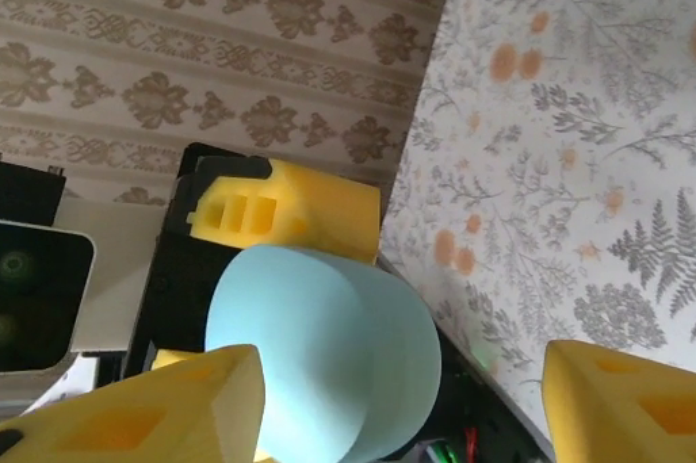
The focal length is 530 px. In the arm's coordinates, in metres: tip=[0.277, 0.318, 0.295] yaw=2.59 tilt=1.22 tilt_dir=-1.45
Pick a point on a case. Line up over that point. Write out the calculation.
Case: at (318, 362)
Going straight down, the gripper lands at: (403, 366)
Offset right in the image ≈ -0.015 m
Offset up in the image ≈ 0.001 m
Image right, in the arm's axes = (cos(yaw), sin(yaw)) = (cos(2.59), sin(2.59)) = (-0.852, 0.524)
Image up, in the arm's axes = (-sin(yaw), cos(yaw)) = (-0.524, -0.852)
Move = offset right × image right + offset up × image up = -0.015 × (-0.852, 0.524) + 0.001 × (-0.524, -0.852) = (0.012, -0.009) m
Goal = tip + move = (0.277, 0.318) + (0.012, -0.009) = (0.289, 0.309) m
Length of the move = √(0.012² + (-0.009)²) = 0.015 m
Lined up before moving (within 0.02 m)? 0.015 < 0.02, so yes
